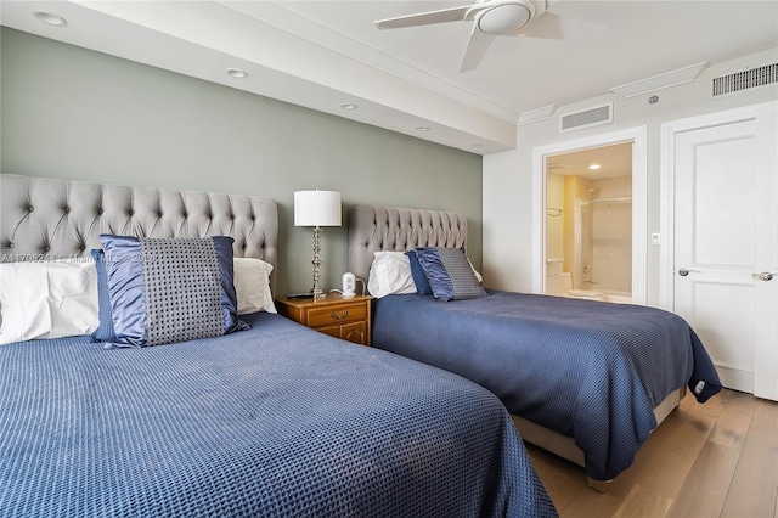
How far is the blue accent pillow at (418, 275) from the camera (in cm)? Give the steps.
Edge pixels: (411, 250), (426, 295)
Actual size ≈ 39.0 cm
Size in pixels = √((426 − 411)² + (295 − 250)²) = 47 px
Focal length ≈ 380 px
Depth = focal length × actual size / size in pixels = 380 × 39.0 / 47 = 315.3 cm
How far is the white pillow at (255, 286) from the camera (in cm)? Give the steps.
Edge pixels: (251, 257), (251, 313)
Actual size ≈ 32.7 cm
Size in pixels = 313 − 257 = 56 px
Depth = focal length × actual size / size in pixels = 380 × 32.7 / 56 = 221.9 cm
